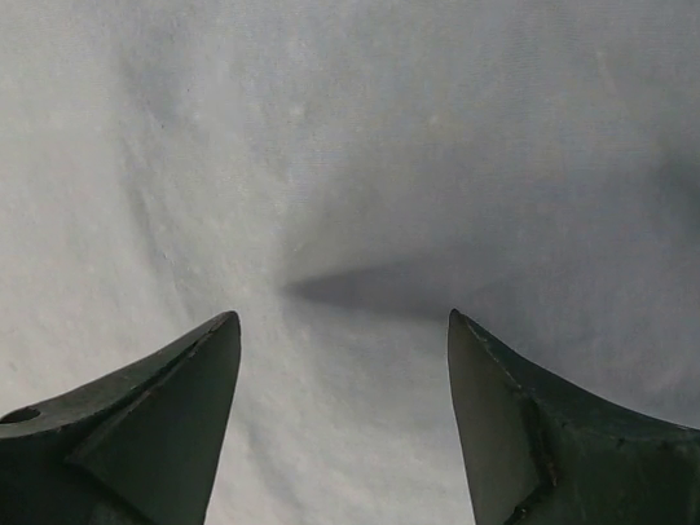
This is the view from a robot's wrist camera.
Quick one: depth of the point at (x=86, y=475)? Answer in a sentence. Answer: The distance from the camera to the point at (x=86, y=475) is 6.9cm.
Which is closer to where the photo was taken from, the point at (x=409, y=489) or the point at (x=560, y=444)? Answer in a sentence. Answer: Looking at the point at (x=409, y=489) and the point at (x=560, y=444), what sits nearer the lens is the point at (x=560, y=444).
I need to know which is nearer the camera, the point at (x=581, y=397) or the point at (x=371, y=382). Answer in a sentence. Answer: Looking at the point at (x=581, y=397) and the point at (x=371, y=382), what sits nearer the lens is the point at (x=581, y=397).
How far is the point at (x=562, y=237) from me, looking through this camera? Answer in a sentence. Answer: The distance from the camera to the point at (x=562, y=237) is 14.0cm.
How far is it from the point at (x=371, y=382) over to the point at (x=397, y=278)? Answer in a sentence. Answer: The actual distance between the point at (x=371, y=382) and the point at (x=397, y=278) is close to 3.9cm.
